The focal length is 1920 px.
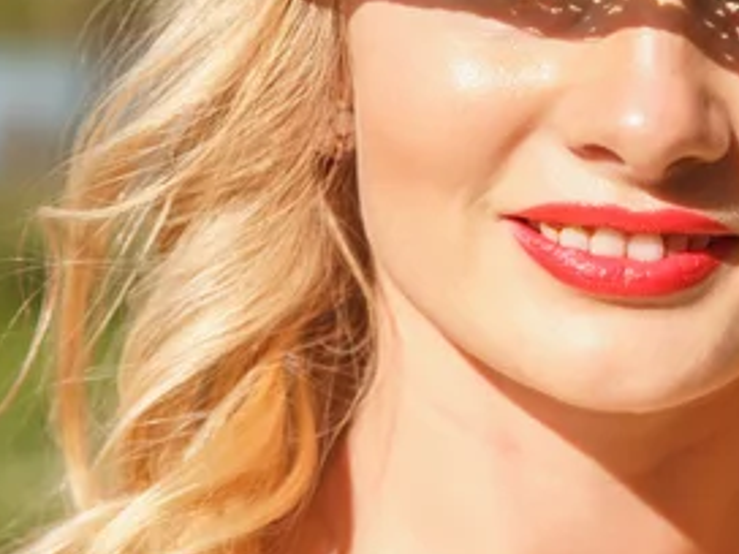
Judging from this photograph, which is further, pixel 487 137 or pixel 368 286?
pixel 368 286

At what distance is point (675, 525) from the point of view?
2531 mm

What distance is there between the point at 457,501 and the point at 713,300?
0.48m

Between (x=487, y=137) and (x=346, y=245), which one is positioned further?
(x=346, y=245)

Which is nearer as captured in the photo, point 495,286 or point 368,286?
point 495,286

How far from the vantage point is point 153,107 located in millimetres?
2729

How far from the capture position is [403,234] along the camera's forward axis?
89.1 inches

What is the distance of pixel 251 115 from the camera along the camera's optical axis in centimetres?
263

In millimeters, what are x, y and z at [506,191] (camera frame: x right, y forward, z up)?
(155, 2165, 97)

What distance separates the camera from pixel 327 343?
2.70 meters

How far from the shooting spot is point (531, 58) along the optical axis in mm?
2129

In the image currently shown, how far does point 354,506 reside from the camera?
2.54 m

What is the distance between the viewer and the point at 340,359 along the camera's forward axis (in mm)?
2699

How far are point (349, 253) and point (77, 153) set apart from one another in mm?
463

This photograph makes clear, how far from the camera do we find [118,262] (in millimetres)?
2780

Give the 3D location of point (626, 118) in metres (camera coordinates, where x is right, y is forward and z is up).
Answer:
(0.28, 2.05, 0.17)

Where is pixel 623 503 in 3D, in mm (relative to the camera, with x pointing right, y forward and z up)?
(328, 2476, -293)

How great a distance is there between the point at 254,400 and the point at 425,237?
481 millimetres

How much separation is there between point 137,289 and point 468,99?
32.0 inches

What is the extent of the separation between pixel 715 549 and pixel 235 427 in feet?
2.20

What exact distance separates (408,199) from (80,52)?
104 cm
